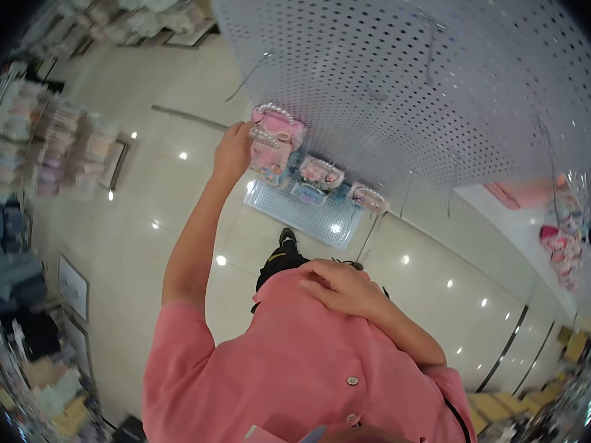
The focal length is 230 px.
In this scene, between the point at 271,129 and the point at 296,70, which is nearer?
the point at 296,70

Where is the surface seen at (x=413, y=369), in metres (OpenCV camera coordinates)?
(0.160, 0.199, 0.227)

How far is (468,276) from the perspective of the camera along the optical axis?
159.1 cm

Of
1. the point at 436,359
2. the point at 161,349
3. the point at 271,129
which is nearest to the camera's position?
the point at 161,349

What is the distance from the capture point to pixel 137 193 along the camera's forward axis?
5.216 ft

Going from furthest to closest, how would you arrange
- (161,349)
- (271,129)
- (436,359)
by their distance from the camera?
1. (271,129)
2. (436,359)
3. (161,349)

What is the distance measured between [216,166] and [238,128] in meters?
0.10

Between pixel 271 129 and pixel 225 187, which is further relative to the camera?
pixel 271 129

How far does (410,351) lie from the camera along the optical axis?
0.955 ft

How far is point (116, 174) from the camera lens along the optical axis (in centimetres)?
141.7

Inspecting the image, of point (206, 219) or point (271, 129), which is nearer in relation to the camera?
point (206, 219)

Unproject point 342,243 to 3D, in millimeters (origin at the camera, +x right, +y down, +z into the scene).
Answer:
(252, 115, 1199)

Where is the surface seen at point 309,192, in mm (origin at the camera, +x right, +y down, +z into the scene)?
(59, -125, 959)

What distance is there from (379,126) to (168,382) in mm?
542

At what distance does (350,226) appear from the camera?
3.882ft

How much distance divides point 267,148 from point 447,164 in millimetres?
432

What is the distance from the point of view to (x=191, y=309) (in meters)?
0.26

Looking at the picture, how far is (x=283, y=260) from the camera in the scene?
2.322 ft

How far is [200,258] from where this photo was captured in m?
0.35

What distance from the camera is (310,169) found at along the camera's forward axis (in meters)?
0.77

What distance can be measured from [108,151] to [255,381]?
5.318ft

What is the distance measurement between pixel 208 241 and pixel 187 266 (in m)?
0.06

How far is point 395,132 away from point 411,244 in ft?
4.01
